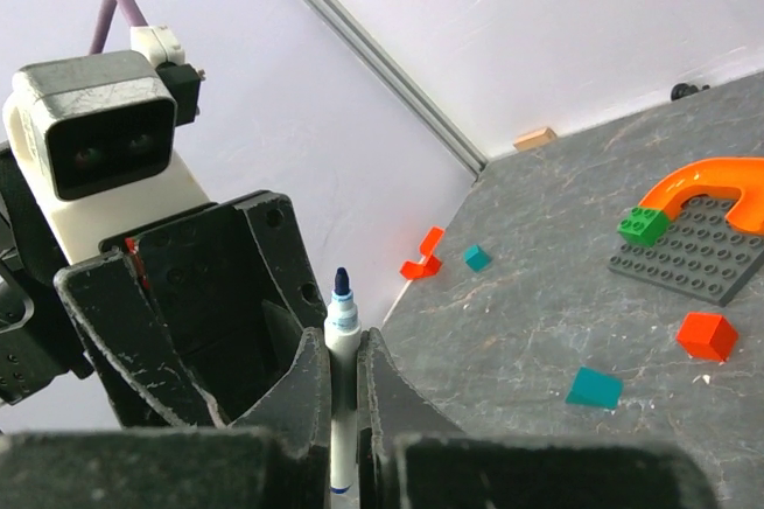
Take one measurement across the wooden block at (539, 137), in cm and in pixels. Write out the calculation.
True span: about 6.8 cm
Opposite edges: (515, 146), (553, 133)
Apparent span = sqrt((553 - 515)^2 + (146 - 133)^2) = 40 px
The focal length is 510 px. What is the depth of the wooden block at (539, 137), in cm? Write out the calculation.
Distance = focal length * true span / apparent span = 510 * 6.8 / 40 = 86.7 cm
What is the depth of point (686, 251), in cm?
43.8
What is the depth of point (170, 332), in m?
0.187
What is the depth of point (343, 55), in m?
0.888
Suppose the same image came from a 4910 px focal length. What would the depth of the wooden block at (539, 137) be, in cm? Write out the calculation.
Distance = focal length * true span / apparent span = 4910 * 6.8 / 40 = 834.7 cm
